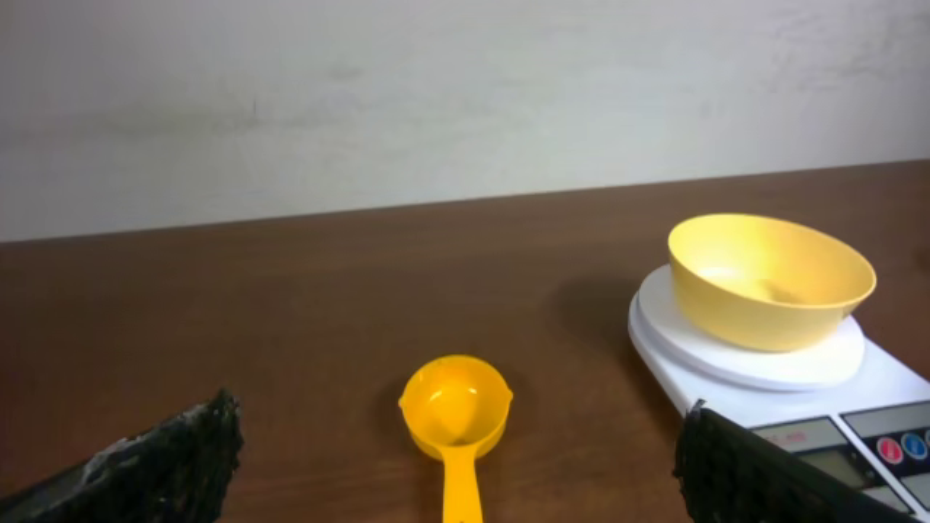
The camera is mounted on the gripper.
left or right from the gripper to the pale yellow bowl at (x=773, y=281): Right.
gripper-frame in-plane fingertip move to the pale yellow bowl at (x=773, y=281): 23.7 cm right, then 9.8 cm down.
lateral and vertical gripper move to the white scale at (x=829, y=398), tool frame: 22.3 cm right, then 12.8 cm down.
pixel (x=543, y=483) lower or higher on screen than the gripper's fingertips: Lower.
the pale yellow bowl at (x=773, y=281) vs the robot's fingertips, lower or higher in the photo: Higher.
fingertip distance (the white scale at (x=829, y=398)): 29.8 cm.
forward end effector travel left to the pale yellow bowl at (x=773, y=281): 24.6 cm.
